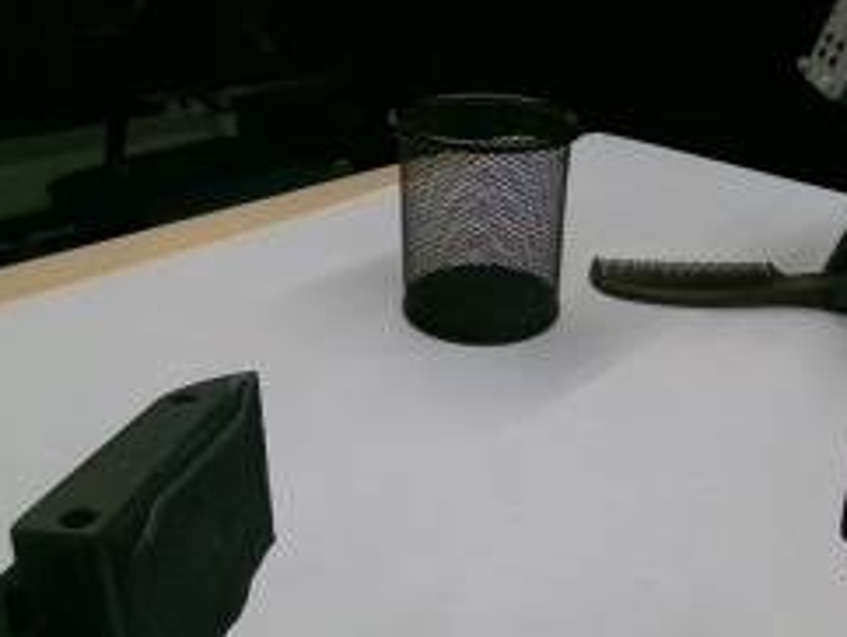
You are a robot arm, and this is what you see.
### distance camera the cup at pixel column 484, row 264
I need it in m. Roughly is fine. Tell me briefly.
The z-distance from the camera to the cup at pixel column 484, row 264 is 0.35 m.

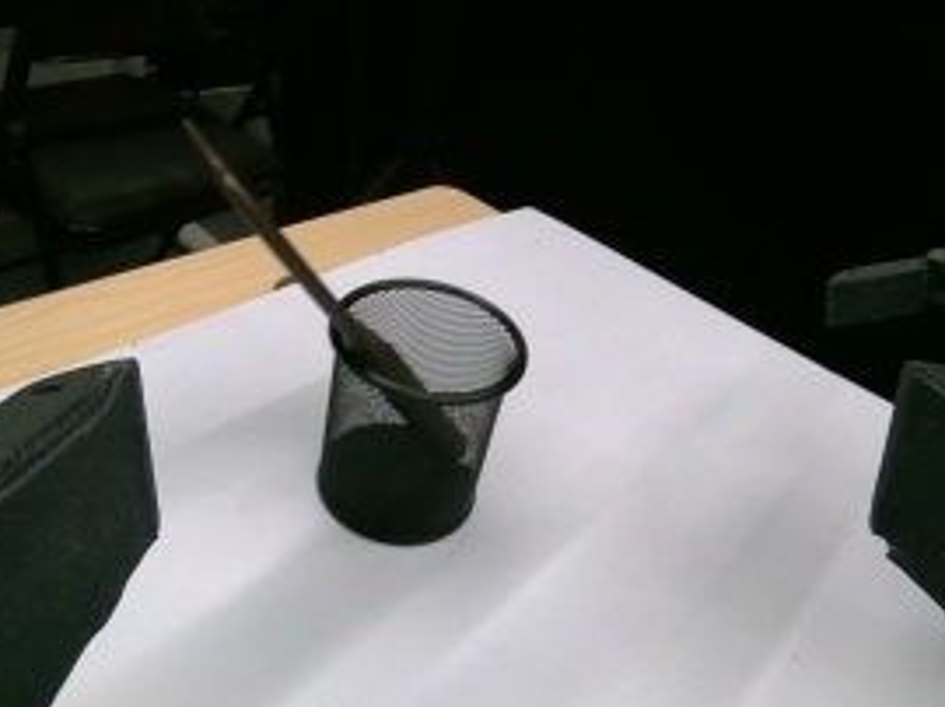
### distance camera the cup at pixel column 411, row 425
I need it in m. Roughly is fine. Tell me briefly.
The z-distance from the camera to the cup at pixel column 411, row 425 is 0.33 m.

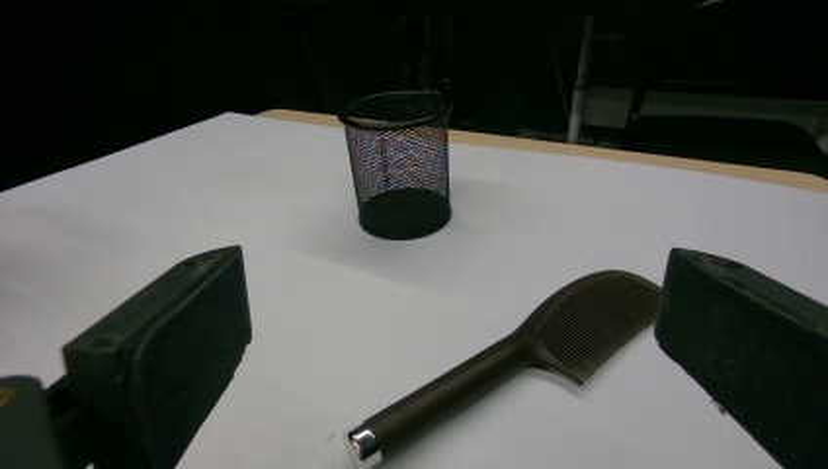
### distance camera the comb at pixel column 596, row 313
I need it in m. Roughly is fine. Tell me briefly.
The z-distance from the camera to the comb at pixel column 596, row 313 is 0.26 m.

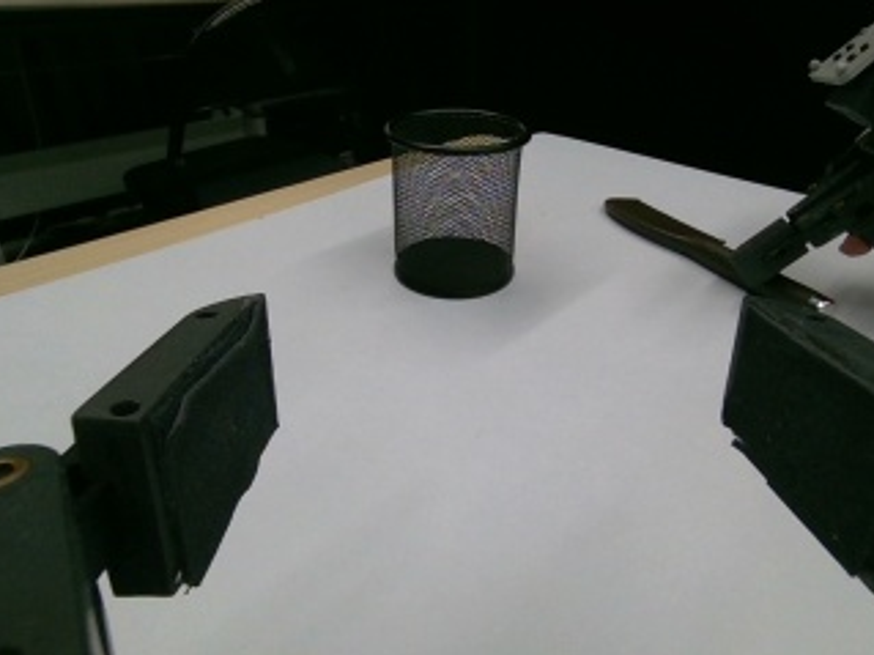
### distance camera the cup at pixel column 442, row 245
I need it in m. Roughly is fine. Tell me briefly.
The z-distance from the camera to the cup at pixel column 442, row 245 is 0.37 m.

